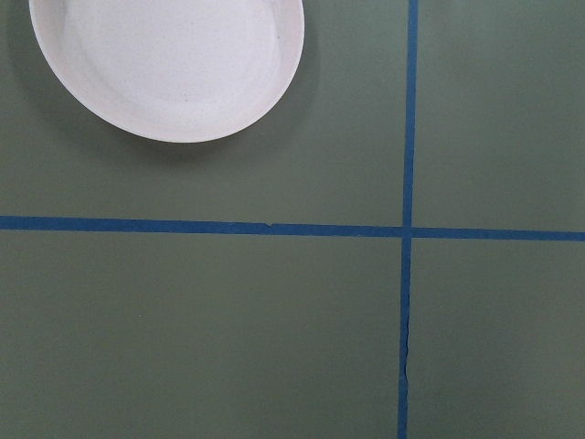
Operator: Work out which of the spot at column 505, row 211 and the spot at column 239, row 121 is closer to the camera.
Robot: the spot at column 239, row 121
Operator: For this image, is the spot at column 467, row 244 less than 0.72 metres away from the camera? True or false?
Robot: true
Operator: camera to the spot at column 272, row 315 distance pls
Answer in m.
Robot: 0.366 metres
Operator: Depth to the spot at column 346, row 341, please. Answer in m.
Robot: 0.384 metres
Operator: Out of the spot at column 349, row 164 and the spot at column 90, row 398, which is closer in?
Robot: the spot at column 90, row 398
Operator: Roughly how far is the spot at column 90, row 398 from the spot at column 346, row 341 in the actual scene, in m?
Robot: 0.214 metres
